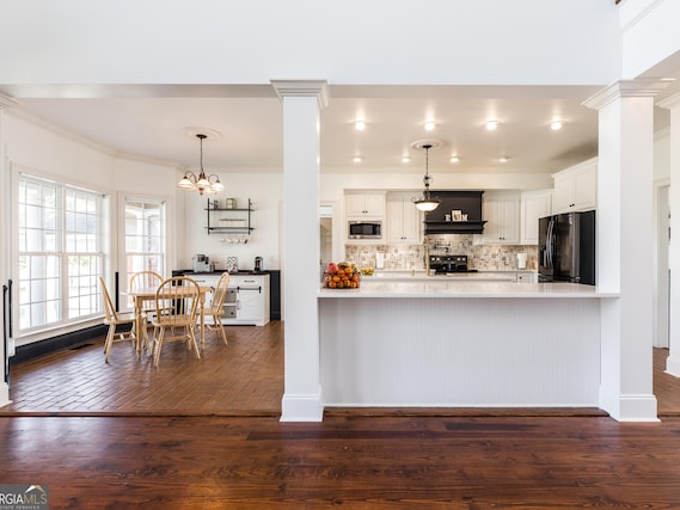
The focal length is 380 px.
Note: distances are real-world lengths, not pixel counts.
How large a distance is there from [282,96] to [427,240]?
457cm

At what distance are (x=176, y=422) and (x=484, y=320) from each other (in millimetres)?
2319

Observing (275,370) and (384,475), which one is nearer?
(384,475)

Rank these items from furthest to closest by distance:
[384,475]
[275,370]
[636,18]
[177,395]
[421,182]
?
[421,182] > [275,370] > [177,395] > [636,18] > [384,475]

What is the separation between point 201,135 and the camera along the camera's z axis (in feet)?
15.1

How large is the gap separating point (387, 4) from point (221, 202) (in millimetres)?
4750

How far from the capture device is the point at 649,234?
2512 mm

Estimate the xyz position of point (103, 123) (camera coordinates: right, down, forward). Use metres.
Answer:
(-2.65, -1.48, 4.34)

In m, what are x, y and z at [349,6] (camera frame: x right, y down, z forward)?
(0.07, -1.69, 2.55)

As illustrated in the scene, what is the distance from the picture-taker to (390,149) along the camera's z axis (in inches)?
200

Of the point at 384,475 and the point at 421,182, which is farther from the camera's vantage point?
the point at 421,182

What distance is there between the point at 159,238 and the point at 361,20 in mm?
4871

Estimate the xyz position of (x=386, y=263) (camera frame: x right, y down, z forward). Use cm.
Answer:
(84, 15, 671)

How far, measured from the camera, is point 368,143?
4.82 metres

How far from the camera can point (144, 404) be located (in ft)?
9.60

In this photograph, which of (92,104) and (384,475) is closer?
(384,475)

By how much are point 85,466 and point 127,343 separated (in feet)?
10.6

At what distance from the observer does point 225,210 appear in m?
6.56

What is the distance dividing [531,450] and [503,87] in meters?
2.36

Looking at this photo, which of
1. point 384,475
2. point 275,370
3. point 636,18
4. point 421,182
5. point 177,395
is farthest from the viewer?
point 421,182

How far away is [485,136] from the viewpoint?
4497mm

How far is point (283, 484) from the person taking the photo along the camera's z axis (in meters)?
1.94

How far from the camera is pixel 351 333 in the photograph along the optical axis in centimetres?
280
